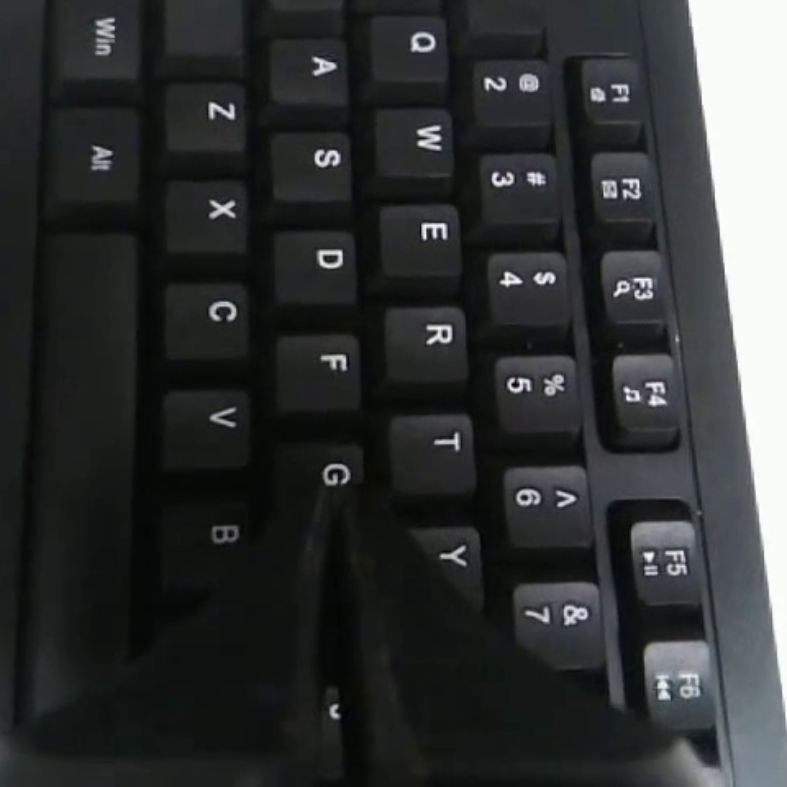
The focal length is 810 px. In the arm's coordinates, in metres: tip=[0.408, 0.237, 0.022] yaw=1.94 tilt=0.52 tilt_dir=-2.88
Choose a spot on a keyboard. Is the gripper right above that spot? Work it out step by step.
Keyboard: at (268, 245)
Going straight down, the gripper lands at: (326, 577)
Offset right in the picture ≈ -0.011 m
Offset up in the picture ≈ 0.057 m
Picture right, in the arm's axes = (cos(yaw), sin(yaw)) = (cos(1.94), sin(1.94)) = (-0.361, 0.933)
Picture up, in the arm's axes = (-sin(yaw), cos(yaw)) = (-0.933, -0.361)
Move = offset right × picture right + offset up × picture up = -0.011 × (-0.361, 0.933) + 0.057 × (-0.933, -0.361) = (-0.049, -0.031) m
Goal = tip + move = (0.408, 0.237) + (-0.049, -0.031) = (0.359, 0.206) m
Length of the move = √((-0.049)² + (-0.031)²) = 0.058 m
Lined up (within 0.02 m)? 0.058 ≥ 0.02, so no
